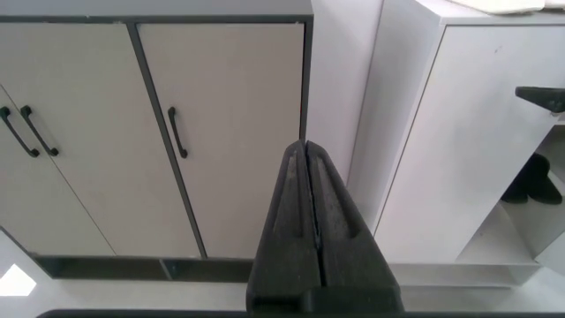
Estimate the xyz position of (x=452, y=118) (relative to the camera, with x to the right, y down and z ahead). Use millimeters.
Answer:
(238, -63, 400)

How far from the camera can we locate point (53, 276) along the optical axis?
27.05 inches

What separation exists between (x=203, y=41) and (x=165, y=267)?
1.682 feet

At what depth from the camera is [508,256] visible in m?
0.63

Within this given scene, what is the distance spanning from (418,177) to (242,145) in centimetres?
29.0

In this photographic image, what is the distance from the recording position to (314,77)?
59.7 centimetres

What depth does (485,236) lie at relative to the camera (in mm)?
668

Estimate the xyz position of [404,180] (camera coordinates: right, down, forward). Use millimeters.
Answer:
(204, 28, 476)

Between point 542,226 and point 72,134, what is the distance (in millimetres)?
901

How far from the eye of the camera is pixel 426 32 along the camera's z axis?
1.159ft

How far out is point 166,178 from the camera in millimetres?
476

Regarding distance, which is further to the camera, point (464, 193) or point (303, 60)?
point (464, 193)

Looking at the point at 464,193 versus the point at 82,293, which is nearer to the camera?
the point at 464,193

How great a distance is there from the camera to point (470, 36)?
329 millimetres

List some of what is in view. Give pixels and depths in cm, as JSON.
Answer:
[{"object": "black slippers", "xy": [534, 180], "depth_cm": 56.4}]

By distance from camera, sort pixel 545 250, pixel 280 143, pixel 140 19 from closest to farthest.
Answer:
pixel 140 19 < pixel 280 143 < pixel 545 250

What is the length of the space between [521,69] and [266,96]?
1.047 feet

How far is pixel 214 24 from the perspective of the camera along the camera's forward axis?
12.96 inches
